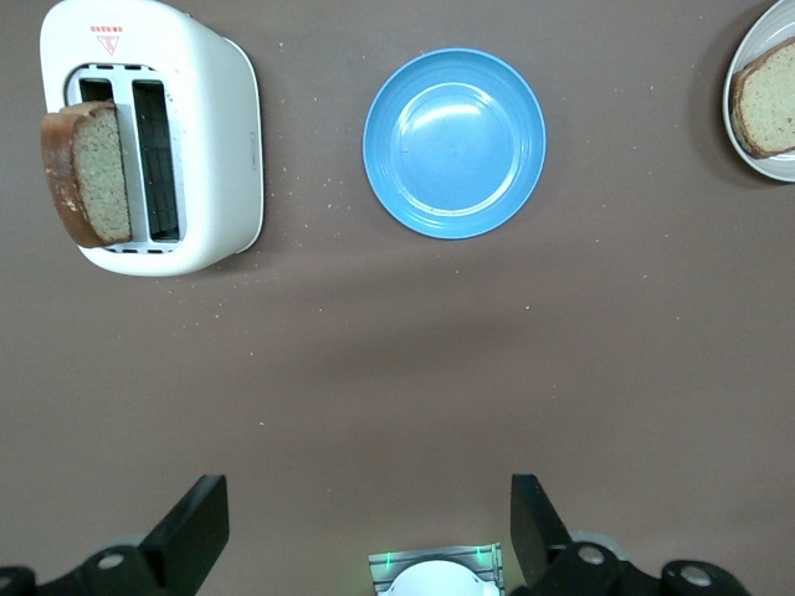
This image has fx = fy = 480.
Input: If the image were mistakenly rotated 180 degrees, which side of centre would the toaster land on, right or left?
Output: right
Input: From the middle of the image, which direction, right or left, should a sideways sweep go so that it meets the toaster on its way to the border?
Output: left
